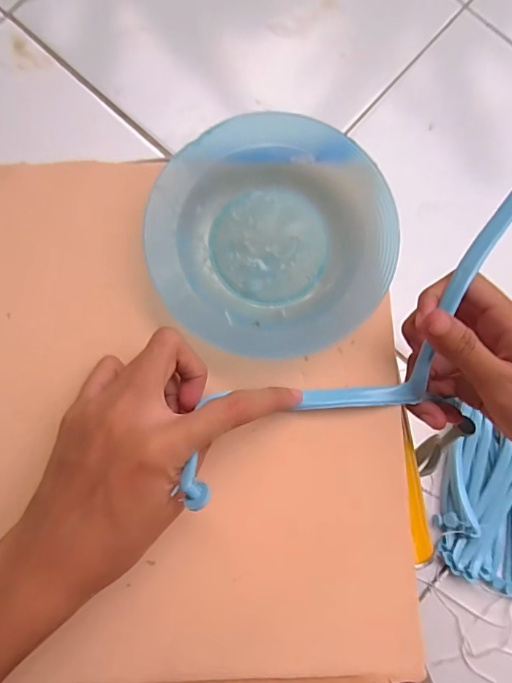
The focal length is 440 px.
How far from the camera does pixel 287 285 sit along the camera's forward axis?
0.252 metres

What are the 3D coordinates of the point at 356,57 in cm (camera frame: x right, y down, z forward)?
(12.4, -34.9, 54.5)

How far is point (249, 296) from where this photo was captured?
249mm

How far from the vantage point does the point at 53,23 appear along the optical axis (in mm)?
529

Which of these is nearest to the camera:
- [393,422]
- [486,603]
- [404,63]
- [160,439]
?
[160,439]

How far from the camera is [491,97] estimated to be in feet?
1.720

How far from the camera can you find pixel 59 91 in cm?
53.4

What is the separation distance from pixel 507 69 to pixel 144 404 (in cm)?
60.2

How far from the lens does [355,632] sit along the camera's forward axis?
0.750ft

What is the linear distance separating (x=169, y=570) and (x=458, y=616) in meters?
0.379

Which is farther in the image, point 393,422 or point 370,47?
point 370,47

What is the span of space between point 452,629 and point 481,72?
0.628 metres

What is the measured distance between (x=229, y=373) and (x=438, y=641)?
0.415m

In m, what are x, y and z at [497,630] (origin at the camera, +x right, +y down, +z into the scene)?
(0.248, 0.296, 0.454)

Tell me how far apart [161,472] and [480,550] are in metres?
0.404

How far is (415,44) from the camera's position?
1.758 ft

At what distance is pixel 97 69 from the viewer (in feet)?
1.766

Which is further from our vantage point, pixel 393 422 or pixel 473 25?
pixel 473 25

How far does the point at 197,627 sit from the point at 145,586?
0.113ft

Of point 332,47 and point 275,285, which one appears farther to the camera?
point 332,47

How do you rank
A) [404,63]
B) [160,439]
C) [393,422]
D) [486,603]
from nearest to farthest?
1. [160,439]
2. [393,422]
3. [486,603]
4. [404,63]

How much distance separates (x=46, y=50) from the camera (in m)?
0.520

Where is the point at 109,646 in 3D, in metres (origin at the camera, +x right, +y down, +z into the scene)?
(-0.075, 0.155, 0.226)
